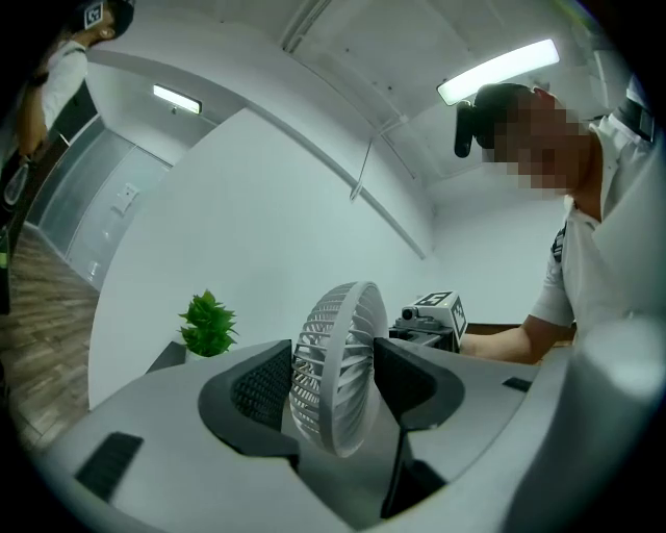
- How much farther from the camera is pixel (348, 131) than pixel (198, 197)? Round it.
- 0.6m.
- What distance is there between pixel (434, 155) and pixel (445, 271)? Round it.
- 1.5m.
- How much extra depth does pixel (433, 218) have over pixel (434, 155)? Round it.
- 0.5m.
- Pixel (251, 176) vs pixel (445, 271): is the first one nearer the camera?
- Yes.
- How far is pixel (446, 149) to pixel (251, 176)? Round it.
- 2.3m.
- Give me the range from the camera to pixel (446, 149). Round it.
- 1.5m.
